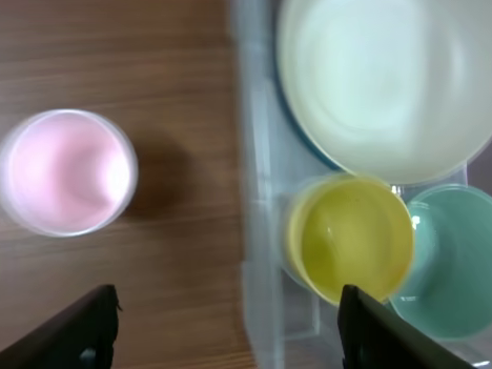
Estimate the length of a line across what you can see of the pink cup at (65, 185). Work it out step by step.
True span ≈ 7.9 cm
Opposite edges: (65, 109), (65, 237)
Span in the image = 237 - 109 = 128 px
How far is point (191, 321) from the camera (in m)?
0.302
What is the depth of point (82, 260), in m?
0.288
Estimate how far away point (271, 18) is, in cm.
31.8
